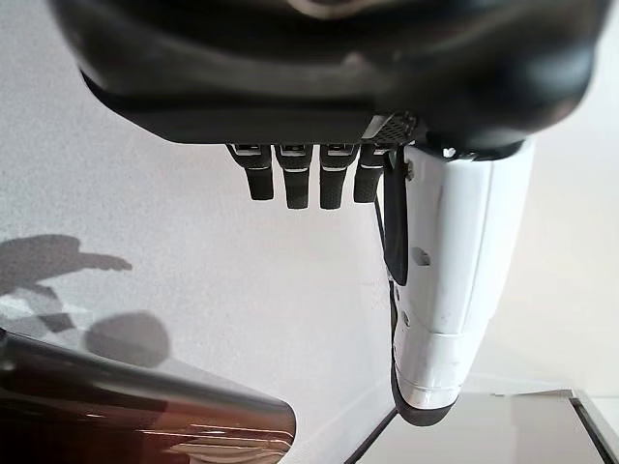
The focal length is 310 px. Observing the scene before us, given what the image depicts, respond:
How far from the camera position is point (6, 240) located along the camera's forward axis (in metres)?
0.397

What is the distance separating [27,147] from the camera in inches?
16.49

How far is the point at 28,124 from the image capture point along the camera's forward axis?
1.384ft

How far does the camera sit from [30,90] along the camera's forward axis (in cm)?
42.5

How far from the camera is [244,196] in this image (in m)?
0.756

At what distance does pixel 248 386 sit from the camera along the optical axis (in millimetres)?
699

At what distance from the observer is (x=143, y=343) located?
1.726 feet

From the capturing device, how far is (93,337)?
467 mm
